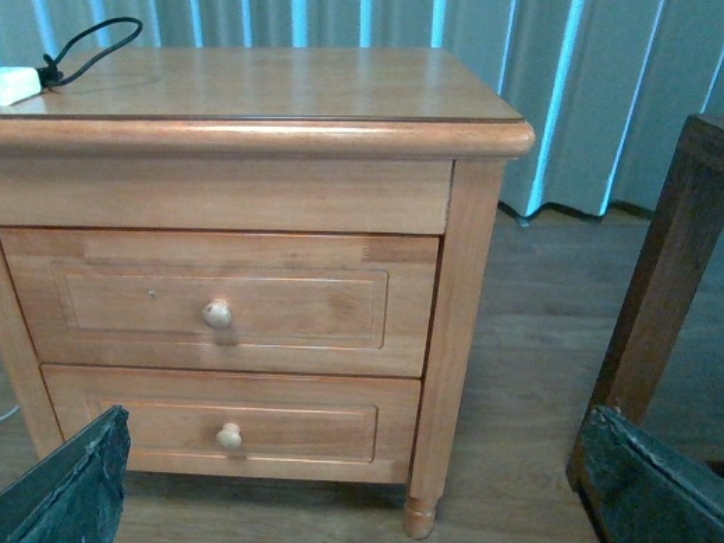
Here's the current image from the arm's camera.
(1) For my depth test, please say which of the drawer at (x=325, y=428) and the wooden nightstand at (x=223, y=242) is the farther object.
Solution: drawer
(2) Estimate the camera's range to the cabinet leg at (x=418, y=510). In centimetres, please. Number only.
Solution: 63.7
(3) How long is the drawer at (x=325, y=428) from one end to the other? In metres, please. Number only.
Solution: 0.373
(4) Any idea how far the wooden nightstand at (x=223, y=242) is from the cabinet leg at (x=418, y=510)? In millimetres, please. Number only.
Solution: 395
